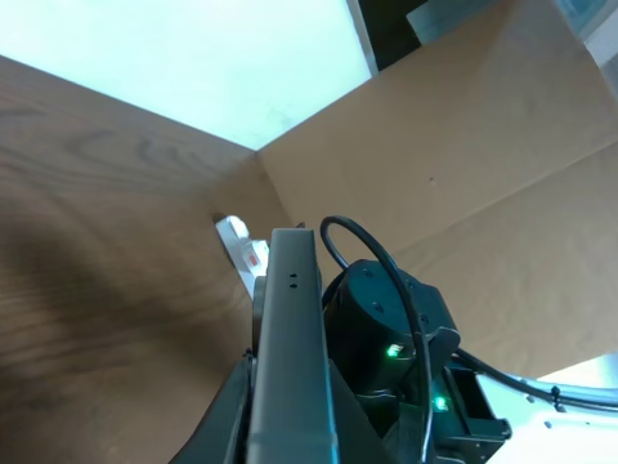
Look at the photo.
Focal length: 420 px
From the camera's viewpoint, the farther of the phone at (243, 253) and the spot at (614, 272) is the spot at (614, 272).
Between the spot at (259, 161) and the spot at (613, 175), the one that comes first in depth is the spot at (613, 175).
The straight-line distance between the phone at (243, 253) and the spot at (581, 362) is 785 millimeters.
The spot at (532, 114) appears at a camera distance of 954 millimeters.
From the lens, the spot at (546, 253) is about 945 millimeters away.
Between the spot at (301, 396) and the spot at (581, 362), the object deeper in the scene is the spot at (581, 362).
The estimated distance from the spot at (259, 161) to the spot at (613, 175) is 827 millimeters.
